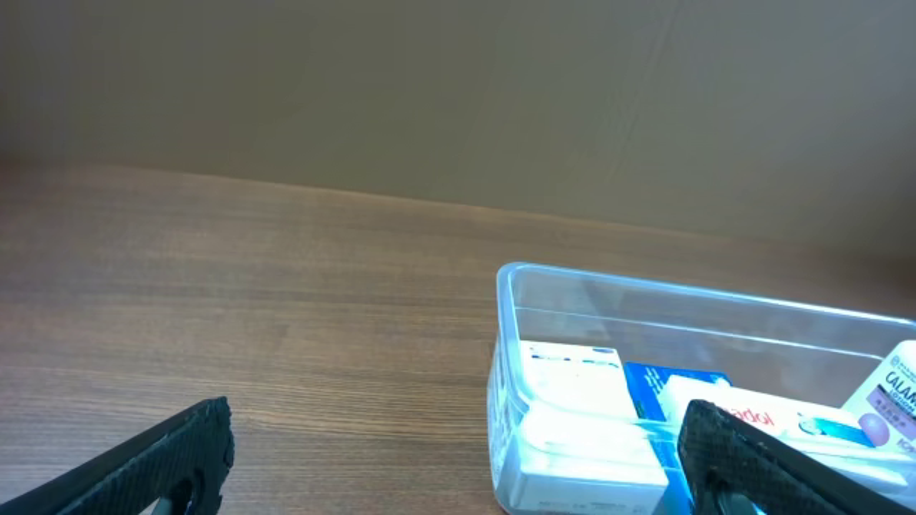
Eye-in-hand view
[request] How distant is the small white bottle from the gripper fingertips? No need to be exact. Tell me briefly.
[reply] Around 35 cm, I'd say.
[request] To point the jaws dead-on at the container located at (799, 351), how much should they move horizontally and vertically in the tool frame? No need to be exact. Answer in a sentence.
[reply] Move 25 cm to the right and 14 cm down.
